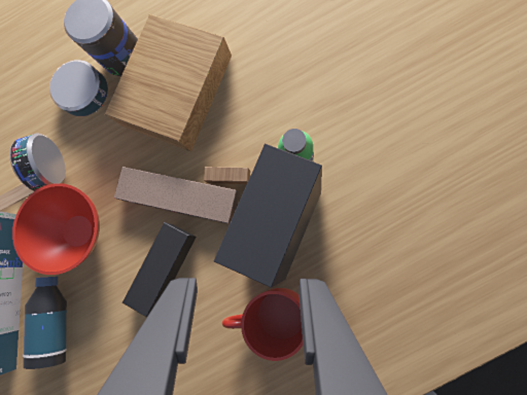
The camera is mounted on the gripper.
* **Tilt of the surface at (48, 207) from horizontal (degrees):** 55°
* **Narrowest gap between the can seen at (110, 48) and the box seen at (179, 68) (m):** 0.013 meters
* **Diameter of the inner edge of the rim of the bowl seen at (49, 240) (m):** 0.122 meters
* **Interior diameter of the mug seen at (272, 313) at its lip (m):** 0.073 meters
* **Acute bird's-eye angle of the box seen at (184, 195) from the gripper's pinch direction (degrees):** 12°
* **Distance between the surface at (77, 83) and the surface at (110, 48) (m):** 0.092 meters
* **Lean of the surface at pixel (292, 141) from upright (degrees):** 90°
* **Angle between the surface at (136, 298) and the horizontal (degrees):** 0°
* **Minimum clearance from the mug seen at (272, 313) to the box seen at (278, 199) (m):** 0.009 meters
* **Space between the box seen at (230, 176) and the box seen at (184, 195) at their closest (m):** 0.005 meters
